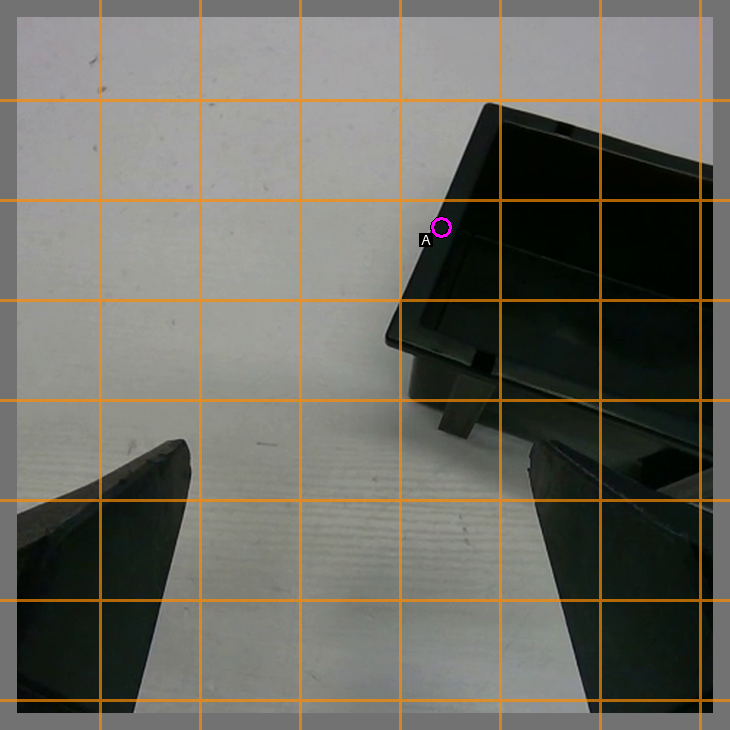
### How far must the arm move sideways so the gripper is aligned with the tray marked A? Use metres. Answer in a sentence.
Laterally, the tray marked A lies away from the gripper tips by 0.028m to the right.

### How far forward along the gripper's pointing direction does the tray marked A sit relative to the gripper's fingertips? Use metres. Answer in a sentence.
The approach-axis offset between the TCP and the tray marked A is 0.095m.

